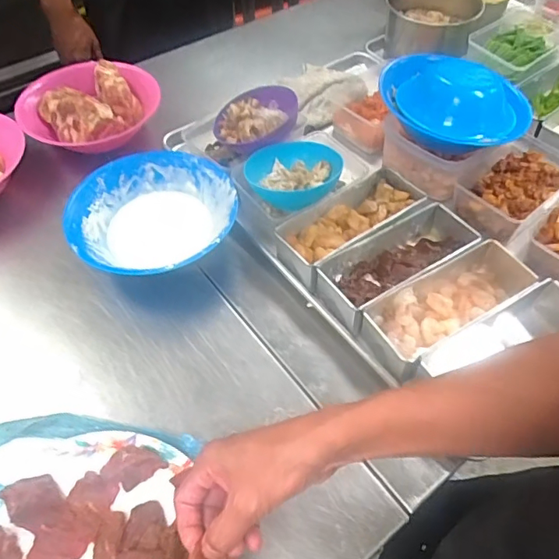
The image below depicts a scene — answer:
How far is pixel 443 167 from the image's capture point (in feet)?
2.266

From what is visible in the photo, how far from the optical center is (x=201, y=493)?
0.408 metres

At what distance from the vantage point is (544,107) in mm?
830

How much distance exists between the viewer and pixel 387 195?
2.270 feet

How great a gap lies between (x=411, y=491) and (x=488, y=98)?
0.504 metres

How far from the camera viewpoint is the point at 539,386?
14.22 inches

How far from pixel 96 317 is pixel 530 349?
498 mm

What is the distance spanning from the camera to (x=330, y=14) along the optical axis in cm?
104.0

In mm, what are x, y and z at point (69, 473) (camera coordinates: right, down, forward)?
(-205, 190, 512)

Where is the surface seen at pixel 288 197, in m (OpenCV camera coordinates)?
(0.011, -0.105, 0.642)

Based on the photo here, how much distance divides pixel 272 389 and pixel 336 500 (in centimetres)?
13.5

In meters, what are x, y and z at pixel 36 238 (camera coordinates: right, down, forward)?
(-0.344, -0.058, 0.726)

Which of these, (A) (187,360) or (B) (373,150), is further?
(B) (373,150)

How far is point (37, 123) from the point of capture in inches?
31.11

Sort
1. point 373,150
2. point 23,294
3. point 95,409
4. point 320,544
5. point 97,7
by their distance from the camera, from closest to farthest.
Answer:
point 320,544 < point 95,409 < point 23,294 < point 373,150 < point 97,7

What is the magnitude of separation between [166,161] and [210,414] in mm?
364

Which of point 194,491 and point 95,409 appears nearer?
point 194,491

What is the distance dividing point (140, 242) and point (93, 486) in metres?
0.460

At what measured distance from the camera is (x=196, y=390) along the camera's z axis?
58.3 centimetres

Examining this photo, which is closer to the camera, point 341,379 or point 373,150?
point 341,379

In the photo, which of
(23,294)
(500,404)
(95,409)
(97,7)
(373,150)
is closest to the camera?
(500,404)

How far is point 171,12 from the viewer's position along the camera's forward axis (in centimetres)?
115.0

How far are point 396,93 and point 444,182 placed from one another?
147 mm
